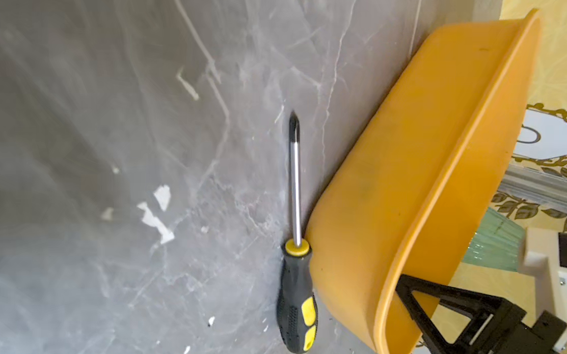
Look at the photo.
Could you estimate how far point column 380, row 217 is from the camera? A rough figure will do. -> about 19 centimetres
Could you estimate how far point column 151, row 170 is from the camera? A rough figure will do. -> about 12 centimetres
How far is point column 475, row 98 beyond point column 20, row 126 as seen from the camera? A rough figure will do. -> about 13 centimetres
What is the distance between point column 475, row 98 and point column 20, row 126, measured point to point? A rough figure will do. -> about 22 centimetres
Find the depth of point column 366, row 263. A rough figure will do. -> about 19 centimetres
